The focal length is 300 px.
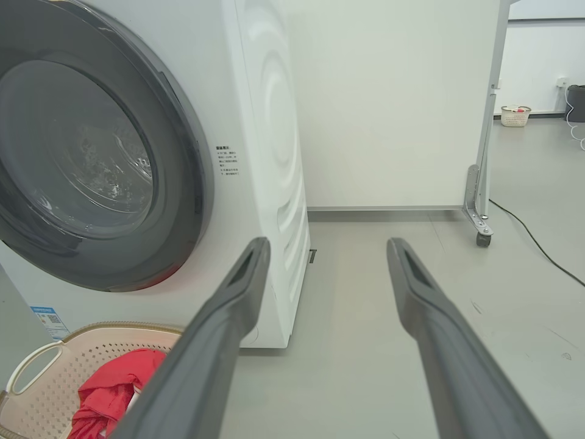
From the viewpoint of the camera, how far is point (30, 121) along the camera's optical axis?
492 millimetres

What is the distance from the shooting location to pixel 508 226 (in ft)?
3.350

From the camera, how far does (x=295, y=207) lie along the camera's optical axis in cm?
78.2

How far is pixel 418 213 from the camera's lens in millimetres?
1189

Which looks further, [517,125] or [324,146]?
[517,125]

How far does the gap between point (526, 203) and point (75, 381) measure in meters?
1.547

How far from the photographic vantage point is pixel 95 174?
0.529 meters

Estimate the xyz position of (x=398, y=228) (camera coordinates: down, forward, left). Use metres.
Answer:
(0.033, 1.106, -0.399)

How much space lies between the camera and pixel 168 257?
0.496 m

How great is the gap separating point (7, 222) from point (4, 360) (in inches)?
19.55

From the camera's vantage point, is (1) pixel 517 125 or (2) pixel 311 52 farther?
(1) pixel 517 125

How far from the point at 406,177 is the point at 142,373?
95.5 centimetres

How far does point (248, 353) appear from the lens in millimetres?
674

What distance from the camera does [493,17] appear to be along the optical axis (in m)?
0.797

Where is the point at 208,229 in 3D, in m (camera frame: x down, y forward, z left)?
(0.017, 0.519, 0.143)

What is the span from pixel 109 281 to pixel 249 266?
53.4cm

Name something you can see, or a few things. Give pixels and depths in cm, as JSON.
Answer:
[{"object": "small black castor", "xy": [481, 239], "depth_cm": 92.8}, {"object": "small pale container", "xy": [515, 116], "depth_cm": 246.7}, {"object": "tall white partition", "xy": [390, 103], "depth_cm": 95.5}, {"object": "grey metal leg", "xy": [473, 189], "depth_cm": 104.0}]

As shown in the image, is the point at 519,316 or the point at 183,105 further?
the point at 519,316
